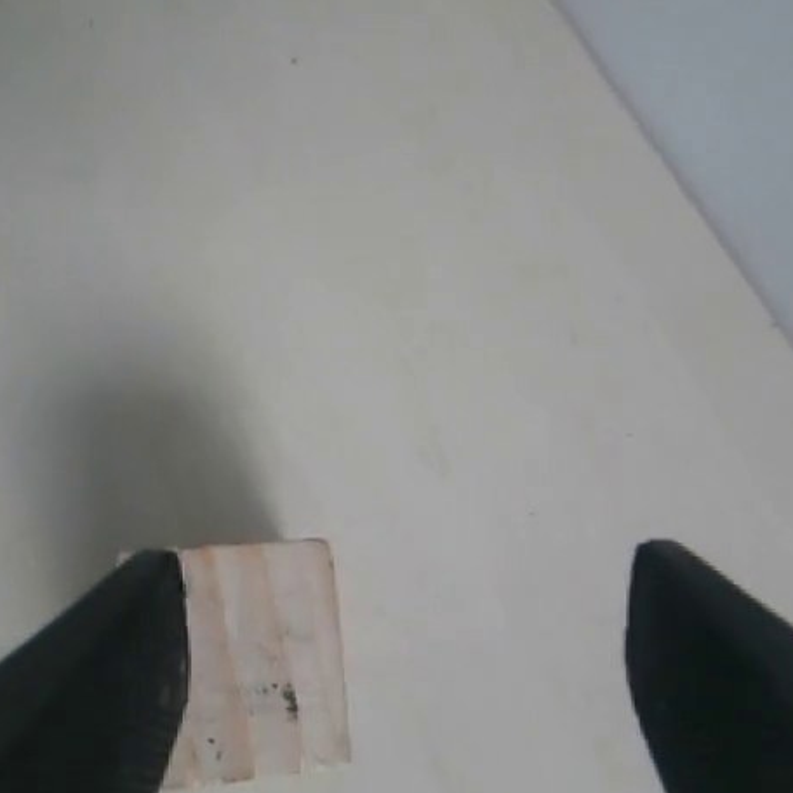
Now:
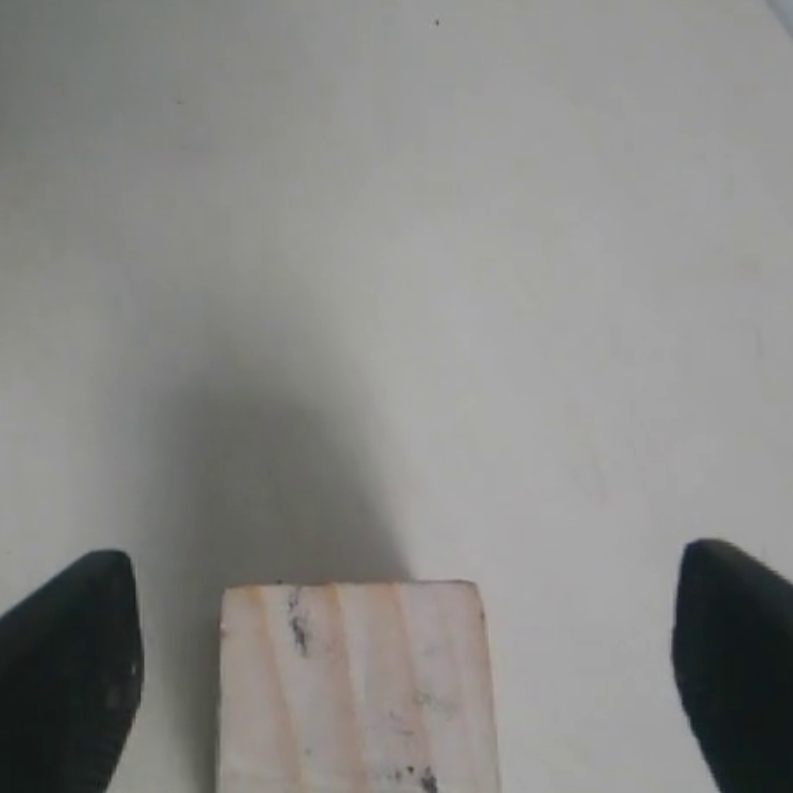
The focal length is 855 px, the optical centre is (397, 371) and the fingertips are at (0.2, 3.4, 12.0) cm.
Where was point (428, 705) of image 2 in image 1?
[288, 636]
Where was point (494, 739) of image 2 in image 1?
[341, 659]
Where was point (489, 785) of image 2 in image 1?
[337, 693]
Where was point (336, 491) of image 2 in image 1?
[214, 470]
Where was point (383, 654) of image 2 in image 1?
[251, 599]
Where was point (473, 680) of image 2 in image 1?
[324, 615]
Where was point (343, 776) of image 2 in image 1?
[220, 692]
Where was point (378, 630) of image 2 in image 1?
[247, 581]
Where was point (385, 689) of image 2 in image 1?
[253, 626]
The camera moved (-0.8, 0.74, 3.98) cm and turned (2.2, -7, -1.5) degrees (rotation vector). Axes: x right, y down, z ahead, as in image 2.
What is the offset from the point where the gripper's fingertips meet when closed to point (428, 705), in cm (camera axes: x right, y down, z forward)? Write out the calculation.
In image 1: (288, 636)
Lens distortion: small
Without the rotation = (288, 636) rotated by (-2.2, 7, 1.5) degrees = (385, 668)
Parallax in x = 385 - 428 = -43 px
Pixels from centre = 385 - 397 = -12 px
Depth = (focal length * move right - pixels from centre * move ahead) / parallax = (855 * (-0.8) - (-12) * 3.98) / (-43) = (-684 - (-47.76)) / (-43) = -636.24 / (-43) = 14.8 cm
Right of the camera = (x - centre x) * depth / focal length = (428 - 397) * 14.8 / 855 = 0.5 cm
Down from the camera = (y - centre y) * depth / focal length = (705 - 371) * 14.8 / 855 = 5.8 cm
From the fingertips = (right, down, depth) - fingertips = (0.5, 5.8, 14.8) - (0.2, 3.4, 12.0) = (0.3, 2.4, 2.8) cm
If I closed now, would that point be between the fingertips? no
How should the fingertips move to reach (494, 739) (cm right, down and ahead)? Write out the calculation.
In image 1: (341, 659)
Lens distortion: small
Without the rotation = (341, 659) rotated by (-2.2, 7, 1.5) degrees = (437, 696)
Parallax in x = 437 - 494 = -57 px
Pixels from centre = 437 - 397 = 40 px
Depth = (focal length * move right - pixels from centre * move ahead) / parallax = (855 * (-0.8) - 40 * 3.98) / (-57) = (-684 - 159.2) / (-57) = -843.2 / (-57) = 14.8 cm
Right of the camera = (x - centre x) * depth / focal length = (494 - 397) * 14.8 / 855 = 1.7 cm
Down from the camera = (y - centre y) * depth / focal length = (739 - 371) * 14.8 / 855 = 6.4 cm
From the fingertips = (right, down, depth) - fingertips = (1.7, 6.4, 14.8) - (0.2, 3.4, 12.0) = (1.5, 3.0, 2.8) cm
If I closed now, would that point be between the fingertips? no
